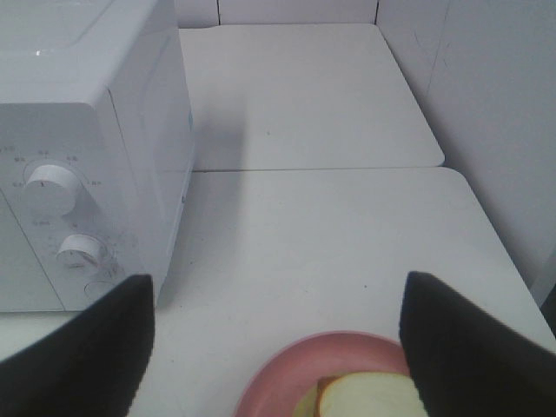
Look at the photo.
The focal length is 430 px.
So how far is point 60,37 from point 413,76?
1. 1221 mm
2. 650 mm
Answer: 2. 650 mm
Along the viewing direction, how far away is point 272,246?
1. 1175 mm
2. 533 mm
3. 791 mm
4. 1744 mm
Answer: 2. 533 mm
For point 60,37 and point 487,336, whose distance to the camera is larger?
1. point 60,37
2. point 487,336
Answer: 1. point 60,37
